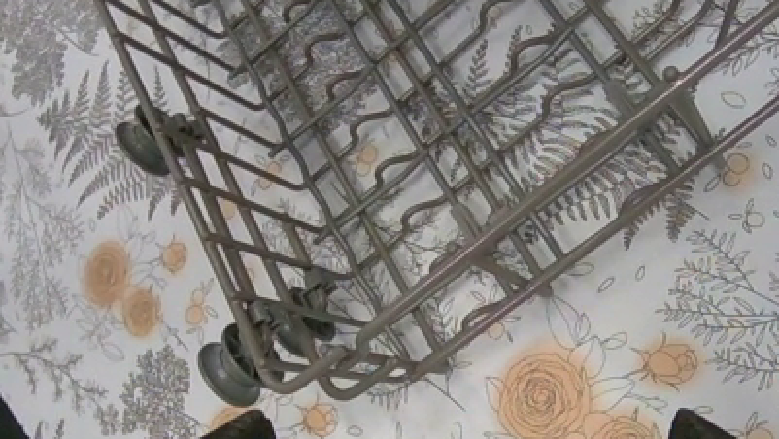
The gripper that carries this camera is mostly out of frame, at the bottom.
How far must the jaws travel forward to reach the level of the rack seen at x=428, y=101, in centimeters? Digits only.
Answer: 23.5
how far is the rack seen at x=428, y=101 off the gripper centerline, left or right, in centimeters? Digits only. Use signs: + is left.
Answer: +2.2
